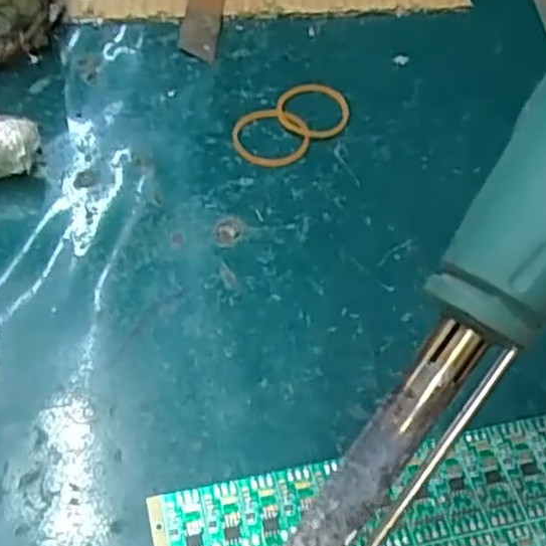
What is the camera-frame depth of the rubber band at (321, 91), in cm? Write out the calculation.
Edge pixels: (275, 111), (350, 111)
Physical span parallel to the image plane ≈ 3.2 cm
Apparent span = 350 − 275 = 75 px
Focal length ≈ 730 px
Distance from the camera = focal length × physical span / apparent span = 730 × 3.2 / 75 = 31.1 cm
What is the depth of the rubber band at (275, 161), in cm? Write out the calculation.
Edge pixels: (231, 138), (309, 138)
Physical span parallel to the image plane ≈ 3.3 cm
Apparent span = 309 − 231 = 78 px
Distance from the camera = focal length × physical span / apparent span = 730 × 3.3 / 78 = 30.9 cm
